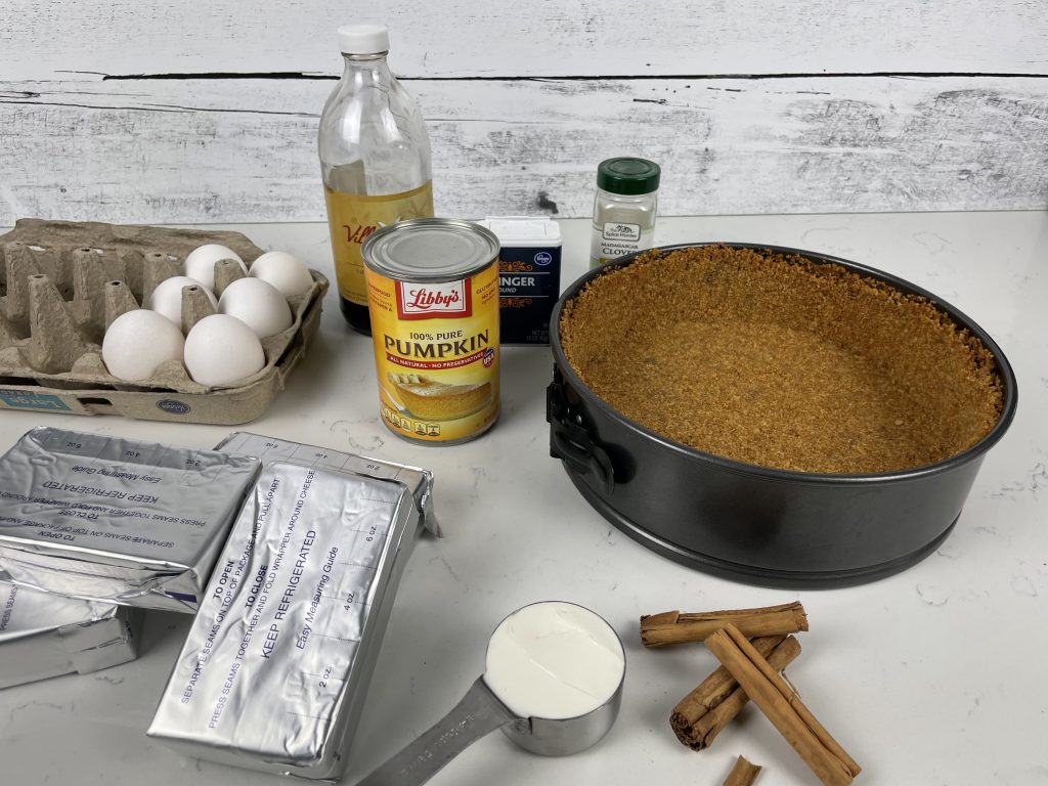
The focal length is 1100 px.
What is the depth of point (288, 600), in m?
0.458
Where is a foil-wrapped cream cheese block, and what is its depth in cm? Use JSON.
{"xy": [291, 621], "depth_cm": 45.3}
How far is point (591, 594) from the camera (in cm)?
51.6
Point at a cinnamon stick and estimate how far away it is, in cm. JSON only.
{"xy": [717, 619], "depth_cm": 48.6}
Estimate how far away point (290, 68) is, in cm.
75.8
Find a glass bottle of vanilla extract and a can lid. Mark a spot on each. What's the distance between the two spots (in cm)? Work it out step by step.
Glass bottle of vanilla extract: at (369, 159), depth ≈ 66.9 cm
Can lid: at (430, 250), depth ≈ 55.9 cm
Gap in the image plane ≈ 8.3 cm
Depth gap = 66.9 - 55.9 = 11.0 cm
Total distance = sqrt(gap in the image plane^2 + depth gap^2) = sqrt(8.3^2 + 11.0^2) = 13.8 cm
